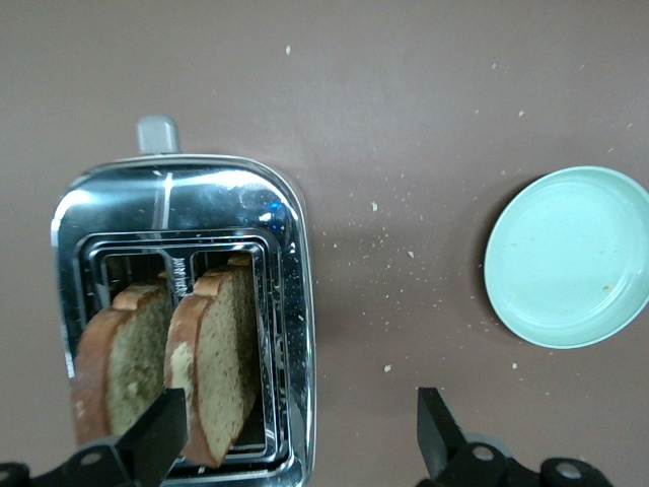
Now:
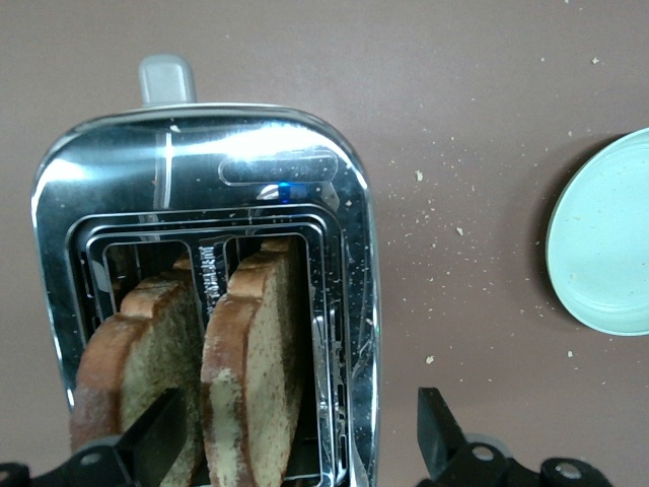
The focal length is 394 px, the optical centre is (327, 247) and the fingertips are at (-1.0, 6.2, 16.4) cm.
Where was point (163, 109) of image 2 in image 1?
[150, 158]
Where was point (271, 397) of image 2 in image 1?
[223, 373]
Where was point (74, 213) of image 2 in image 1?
[83, 232]
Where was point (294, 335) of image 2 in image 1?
[251, 333]
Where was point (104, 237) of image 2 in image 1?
[104, 250]
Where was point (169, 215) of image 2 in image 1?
[153, 234]
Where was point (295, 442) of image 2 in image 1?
[249, 421]
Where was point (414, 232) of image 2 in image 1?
[371, 255]
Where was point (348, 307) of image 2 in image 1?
[283, 306]
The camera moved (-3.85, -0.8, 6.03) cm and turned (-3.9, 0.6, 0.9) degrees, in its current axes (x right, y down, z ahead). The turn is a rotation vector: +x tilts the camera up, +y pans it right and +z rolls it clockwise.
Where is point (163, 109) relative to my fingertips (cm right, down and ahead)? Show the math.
In image 1: (150, 158)
Lens distortion: small
Without the rotation = (150, 158) rotated by (3.9, -0.6, -0.9) degrees = (140, 132)
Parallax in x = 140 - 163 = -23 px
Pixels from centre = 140 - 327 = -187 px
Depth = (focal length * move right - pixels from centre * move ahead) / parallax = (394 * (-3.85) - (-187) * 6.03) / (-23) = (-1516.9 - (-1127.61)) / (-23) = -389.29 / (-23) = 16.9 cm
Right of the camera = (x - centre x) * depth / focal length = (163 - 327) * 16.9 / 394 = -7.0 cm
Down from the camera = (y - centre y) * depth / focal length = (109 - 247) * 16.9 / 394 = -5.9 cm
Offset = (right, down, depth) - fingertips = (-7.0, -5.9, 16.9) - (-1.0, 6.2, 16.4) = (-6.0, -12.1, 0.5) cm
Would closing now pinch that exact spot? no
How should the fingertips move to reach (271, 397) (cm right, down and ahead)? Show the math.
In image 1: (223, 373)
Lens distortion: small
Without the rotation = (223, 373) rotated by (3.9, -0.6, -0.9) degrees = (222, 346)
Parallax in y = 346 - 397 = -51 px
Pixels from centre = 346 - 247 = 99 px
Depth = (focal length * move down - pixels from centre * move ahead) / parallax = (394 * (-0.8) - 99 * 6.03) / (-51) = (-315.2 - 596.97) / (-51) = -912.17 / (-51) = 17.9 cm
Right of the camera = (x - centre x) * depth / focal length = (271 - 327) * 17.9 / 394 = -2.5 cm
Down from the camera = (y - centre y) * depth / focal length = (397 - 247) * 17.9 / 394 = 6.8 cm
Offset = (right, down, depth) - fingertips = (-2.5, 6.8, 17.9) - (-1.0, 6.2, 16.4) = (-1.5, 0.6, 1.5) cm
Would closing now pinch that exact spot? maybe
